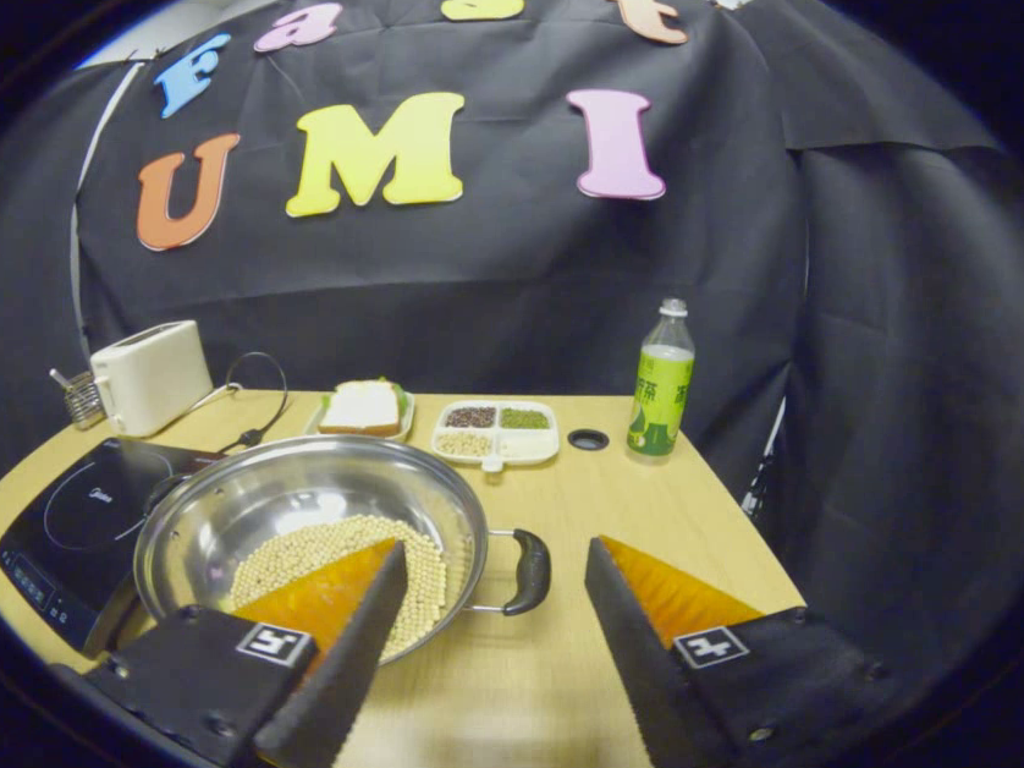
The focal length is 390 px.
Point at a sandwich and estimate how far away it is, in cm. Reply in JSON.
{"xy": [364, 405], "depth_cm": 52.4}
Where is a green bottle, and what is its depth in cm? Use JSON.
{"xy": [664, 377], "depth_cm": 38.4}
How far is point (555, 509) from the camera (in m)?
0.37
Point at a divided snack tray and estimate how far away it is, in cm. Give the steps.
Pixel: (517, 444)
Edge pixels: (431, 436), (559, 436)
Size in the image = 559 - 431 = 128 px
Actual size: about 15.9 cm
Distance = focal length * actual size / size in the image = 390 * 15.9 / 128 = 48.4 cm
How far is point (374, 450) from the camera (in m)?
0.34
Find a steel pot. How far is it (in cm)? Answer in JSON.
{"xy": [321, 478], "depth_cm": 33.9}
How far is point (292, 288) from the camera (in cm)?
68.5
